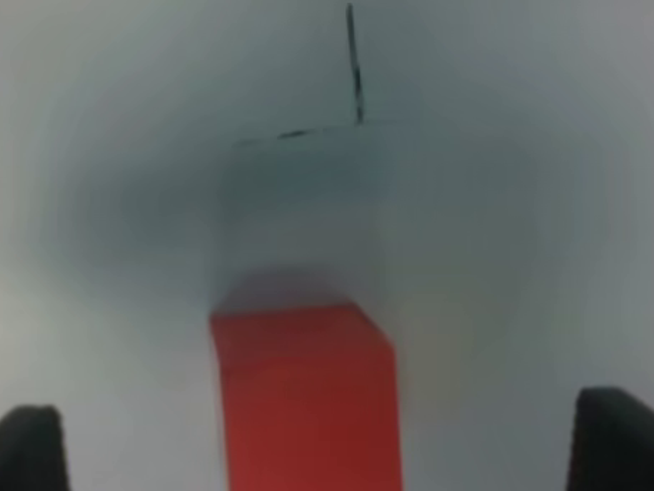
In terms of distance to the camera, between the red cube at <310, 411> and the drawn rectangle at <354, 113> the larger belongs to the drawn rectangle.
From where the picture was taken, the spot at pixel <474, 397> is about 24.4 centimetres away.
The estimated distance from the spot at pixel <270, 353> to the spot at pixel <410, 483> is 7.0 centimetres.
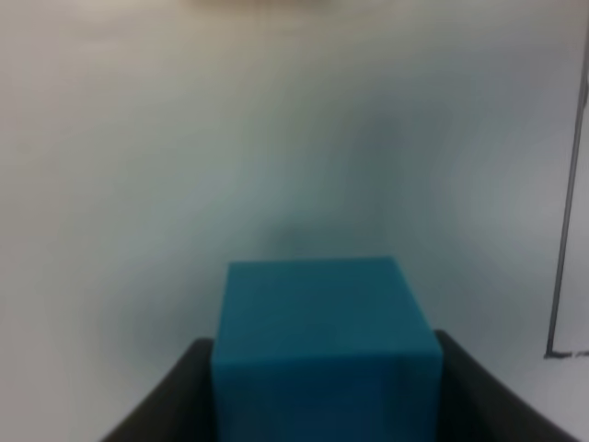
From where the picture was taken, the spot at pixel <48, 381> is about 18.7 centimetres away.
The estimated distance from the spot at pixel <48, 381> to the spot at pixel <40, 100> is 9.2 centimetres.
